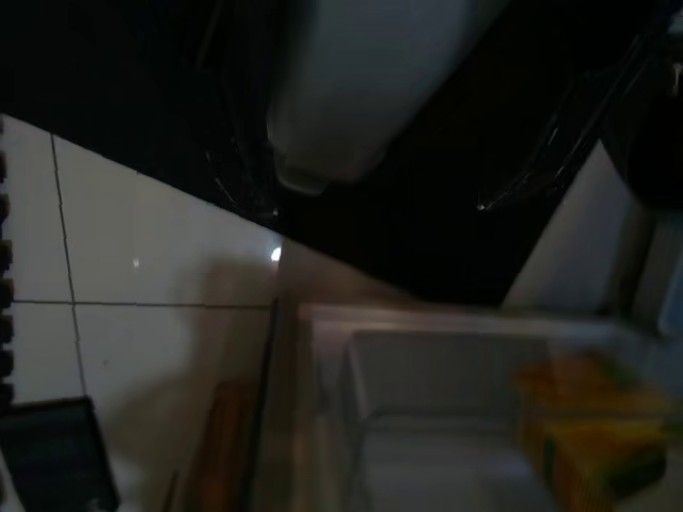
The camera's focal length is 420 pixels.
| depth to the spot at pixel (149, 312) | 60.8 centimeters |
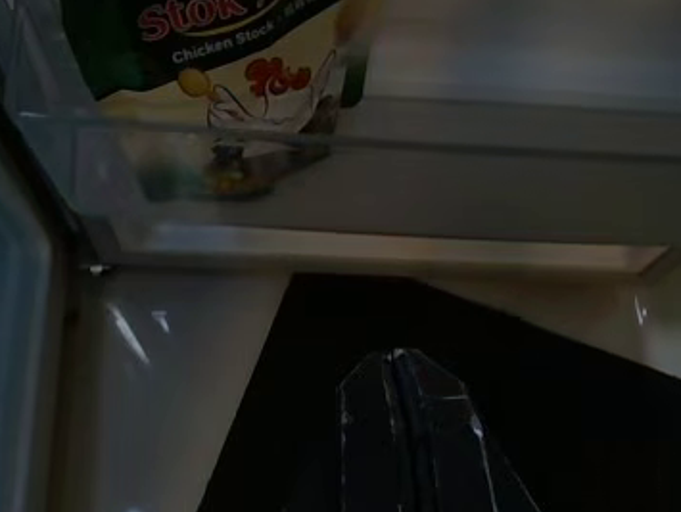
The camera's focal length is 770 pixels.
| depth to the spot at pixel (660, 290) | 77.2 centimeters |
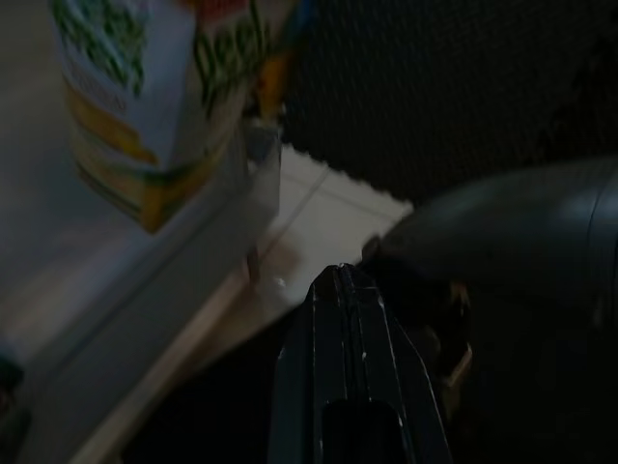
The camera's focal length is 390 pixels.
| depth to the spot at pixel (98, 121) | 16.9 centimeters |
